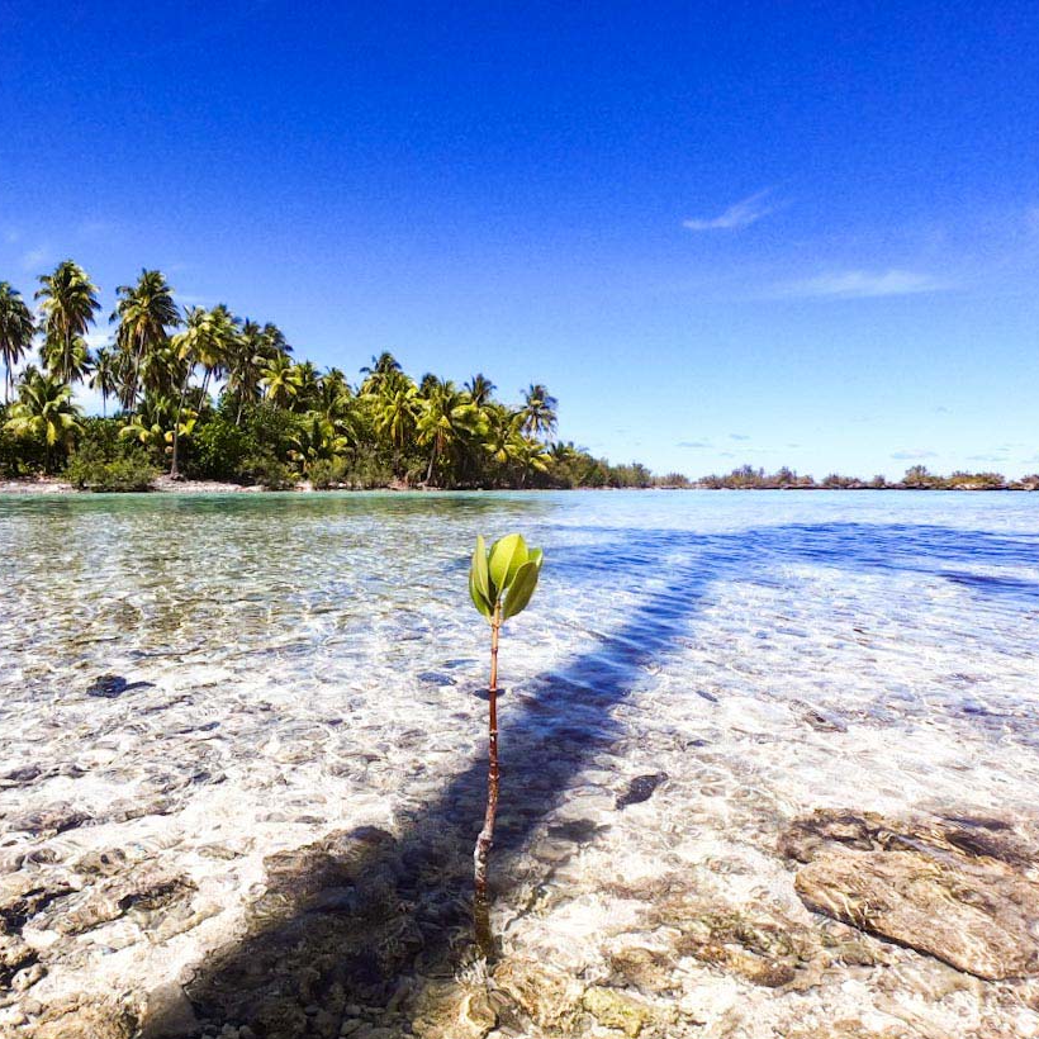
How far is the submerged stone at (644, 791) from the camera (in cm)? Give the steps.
Edges: (620, 809), (656, 773)
Physical size ≈ 25.2 cm
Size in pixels = √((656 − 620)² + (809 − 773)²) = 51 px
Focal length ≈ 650 px
Depth = focal length × physical size / size in pixels = 650 × 25.2 / 51 = 321.2 cm
